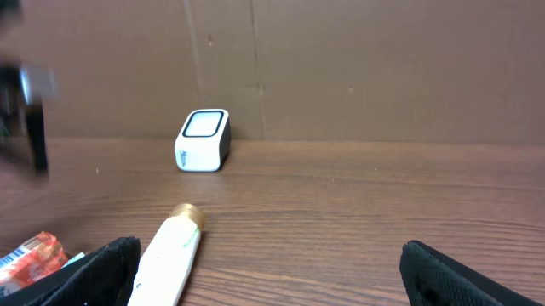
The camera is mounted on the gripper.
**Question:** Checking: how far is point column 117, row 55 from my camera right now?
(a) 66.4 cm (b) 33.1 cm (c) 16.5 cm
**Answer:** (a) 66.4 cm

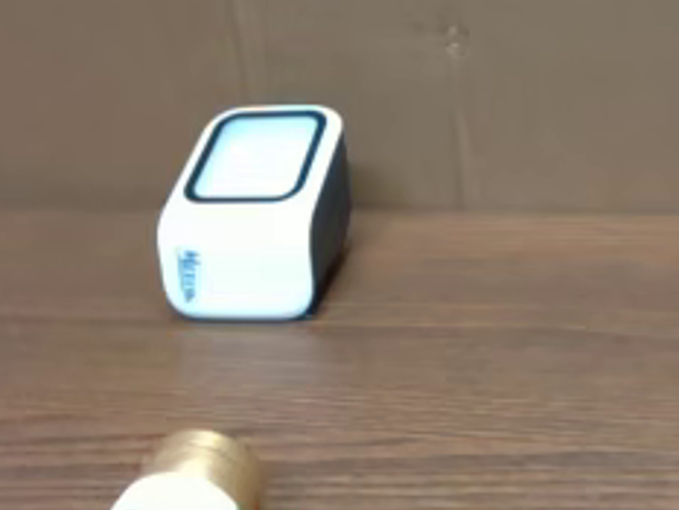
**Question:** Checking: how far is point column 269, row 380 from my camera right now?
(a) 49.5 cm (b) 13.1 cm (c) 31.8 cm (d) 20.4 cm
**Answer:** (a) 49.5 cm

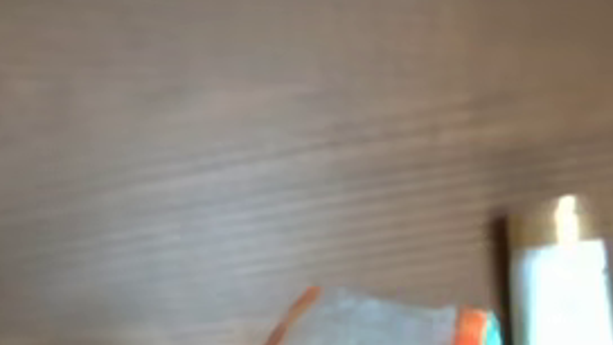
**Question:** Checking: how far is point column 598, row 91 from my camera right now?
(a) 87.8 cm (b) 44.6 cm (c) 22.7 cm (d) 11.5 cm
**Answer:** (b) 44.6 cm

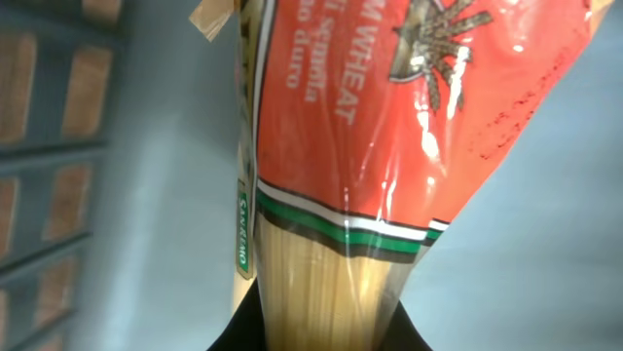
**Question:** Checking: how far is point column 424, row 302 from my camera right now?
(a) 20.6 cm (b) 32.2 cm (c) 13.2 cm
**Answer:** (c) 13.2 cm

